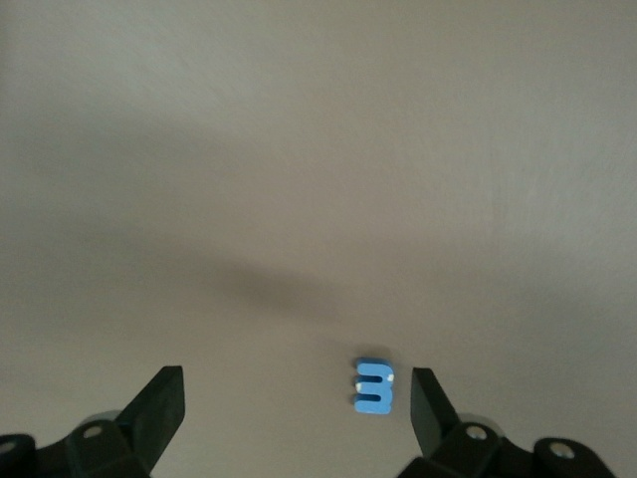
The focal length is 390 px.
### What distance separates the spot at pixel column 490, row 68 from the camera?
8.5 in

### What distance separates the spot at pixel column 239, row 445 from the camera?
10.8 in

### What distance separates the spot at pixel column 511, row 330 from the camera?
9.7 in

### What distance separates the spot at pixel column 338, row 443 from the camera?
10.6 in

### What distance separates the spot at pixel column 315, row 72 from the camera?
8.8 in

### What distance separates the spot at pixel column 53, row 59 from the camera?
9.1 in

